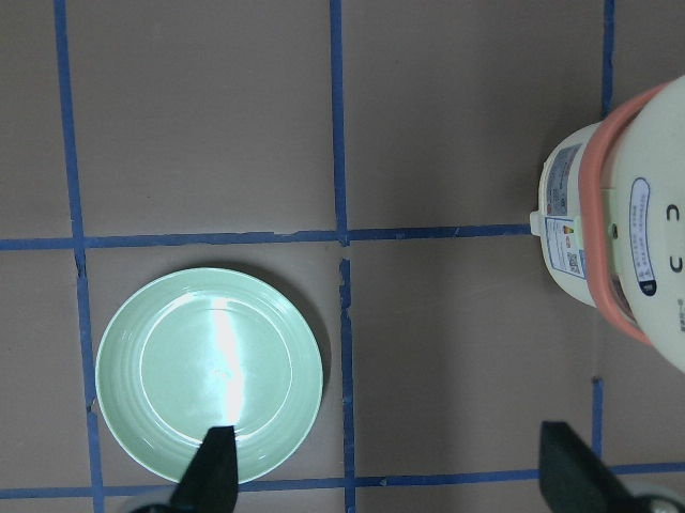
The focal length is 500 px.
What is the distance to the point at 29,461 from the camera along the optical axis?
47.3cm

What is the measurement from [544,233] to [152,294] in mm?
353

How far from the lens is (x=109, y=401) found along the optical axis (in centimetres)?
45.4

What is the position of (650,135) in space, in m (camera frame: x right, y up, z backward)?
(0.181, 0.072, -0.294)

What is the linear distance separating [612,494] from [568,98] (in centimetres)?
42.1

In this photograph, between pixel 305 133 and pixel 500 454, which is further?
pixel 500 454

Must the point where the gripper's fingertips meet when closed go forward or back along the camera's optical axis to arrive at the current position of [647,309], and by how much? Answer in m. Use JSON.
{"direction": "forward", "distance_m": 0.142}

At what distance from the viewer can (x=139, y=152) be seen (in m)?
0.450

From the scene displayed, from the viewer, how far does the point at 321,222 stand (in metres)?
0.460

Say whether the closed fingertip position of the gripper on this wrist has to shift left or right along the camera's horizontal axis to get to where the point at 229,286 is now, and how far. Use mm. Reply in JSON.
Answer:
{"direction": "left", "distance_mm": 120}

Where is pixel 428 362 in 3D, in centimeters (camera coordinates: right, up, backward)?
(7.8, -10.3, -47.5)

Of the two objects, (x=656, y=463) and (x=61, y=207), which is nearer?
(x=61, y=207)

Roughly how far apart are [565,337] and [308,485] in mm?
288

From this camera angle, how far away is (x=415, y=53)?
1.467 ft

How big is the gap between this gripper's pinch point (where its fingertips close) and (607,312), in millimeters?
238

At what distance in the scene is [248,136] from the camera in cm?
45.1

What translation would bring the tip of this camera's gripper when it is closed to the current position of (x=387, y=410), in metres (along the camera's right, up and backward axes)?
(0.028, -0.092, -0.318)

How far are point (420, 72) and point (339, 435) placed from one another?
1.150 feet

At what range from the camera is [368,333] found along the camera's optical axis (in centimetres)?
47.1

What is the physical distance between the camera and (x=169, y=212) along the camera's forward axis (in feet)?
1.492

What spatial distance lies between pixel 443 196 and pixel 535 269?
0.113 metres

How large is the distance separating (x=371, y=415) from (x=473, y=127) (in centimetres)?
28.8

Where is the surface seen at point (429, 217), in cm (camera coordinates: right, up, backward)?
(7.7, 3.6, -46.2)

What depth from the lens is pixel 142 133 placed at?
1.470ft
